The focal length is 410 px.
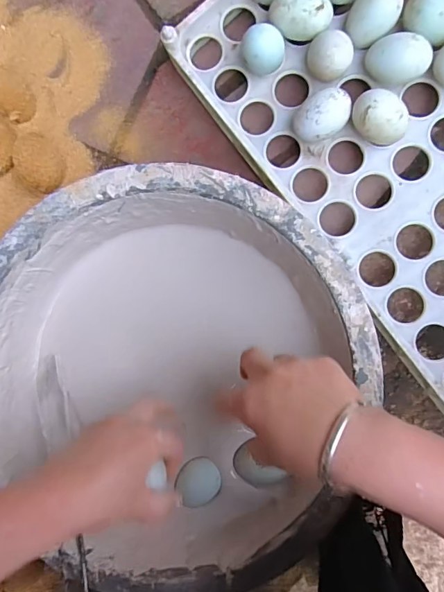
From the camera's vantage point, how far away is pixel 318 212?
43.0cm

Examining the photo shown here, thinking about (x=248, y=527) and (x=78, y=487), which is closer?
(x=78, y=487)

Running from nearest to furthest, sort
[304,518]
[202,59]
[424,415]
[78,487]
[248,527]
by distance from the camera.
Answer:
[78,487] < [304,518] < [248,527] < [202,59] < [424,415]

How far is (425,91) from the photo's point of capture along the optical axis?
438 millimetres

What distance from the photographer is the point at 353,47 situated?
0.41m

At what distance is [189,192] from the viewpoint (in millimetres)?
377

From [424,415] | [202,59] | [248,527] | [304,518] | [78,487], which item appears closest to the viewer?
[78,487]

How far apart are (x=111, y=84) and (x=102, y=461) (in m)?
0.43

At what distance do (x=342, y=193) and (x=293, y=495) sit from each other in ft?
0.99

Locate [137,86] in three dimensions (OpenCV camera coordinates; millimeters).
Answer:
(-100, -249, 493)

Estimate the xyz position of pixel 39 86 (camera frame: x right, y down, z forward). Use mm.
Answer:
(-224, -257, 509)

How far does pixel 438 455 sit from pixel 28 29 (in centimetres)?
63.0

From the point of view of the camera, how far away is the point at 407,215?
42.0cm

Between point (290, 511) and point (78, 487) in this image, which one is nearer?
point (78, 487)

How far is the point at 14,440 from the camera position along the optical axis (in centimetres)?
42.6

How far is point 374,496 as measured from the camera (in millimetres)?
243

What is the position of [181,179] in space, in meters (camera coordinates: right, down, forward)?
(-0.037, -0.106, 0.374)

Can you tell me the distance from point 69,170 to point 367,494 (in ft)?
1.47

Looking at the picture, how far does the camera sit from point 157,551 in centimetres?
40.2

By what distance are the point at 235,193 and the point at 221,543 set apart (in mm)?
328

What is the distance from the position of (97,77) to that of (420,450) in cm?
51.1

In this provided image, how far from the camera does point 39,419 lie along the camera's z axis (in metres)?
0.46

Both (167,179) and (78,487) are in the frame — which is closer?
(78,487)
